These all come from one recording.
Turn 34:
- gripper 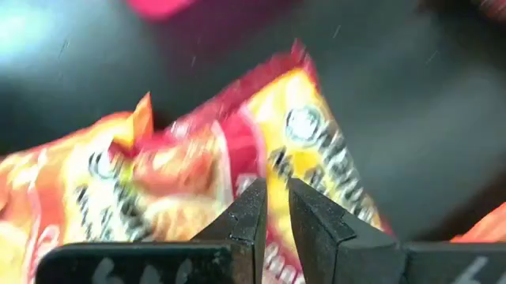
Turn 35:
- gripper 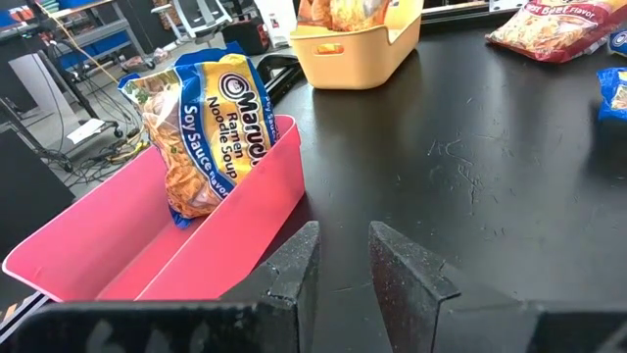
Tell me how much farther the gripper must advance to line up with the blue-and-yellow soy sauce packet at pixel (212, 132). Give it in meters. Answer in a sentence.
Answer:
The approach depth from the fingertips to the blue-and-yellow soy sauce packet at pixel (212, 132) is about 0.153 m.
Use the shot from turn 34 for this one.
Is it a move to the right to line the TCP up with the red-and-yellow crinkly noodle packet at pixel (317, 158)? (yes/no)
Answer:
yes
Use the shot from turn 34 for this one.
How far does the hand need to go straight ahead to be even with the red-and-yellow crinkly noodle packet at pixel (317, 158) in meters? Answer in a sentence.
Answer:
The approach depth from the fingertips to the red-and-yellow crinkly noodle packet at pixel (317, 158) is about 0.012 m.
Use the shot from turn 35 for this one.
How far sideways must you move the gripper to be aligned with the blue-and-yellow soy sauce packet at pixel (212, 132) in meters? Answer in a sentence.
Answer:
The left-right offset of the blue-and-yellow soy sauce packet at pixel (212, 132) with respect to the end effector is 0.094 m to the left.
